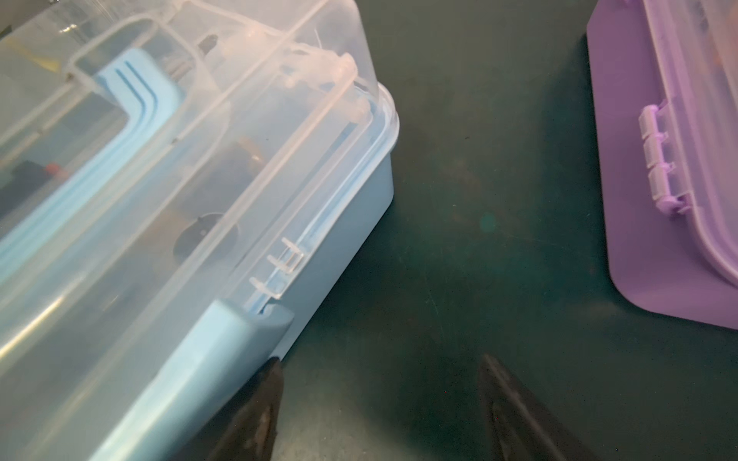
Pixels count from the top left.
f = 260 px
end effector tip to the purple toolbox at [658, 223] distance (inches) ... 5.9
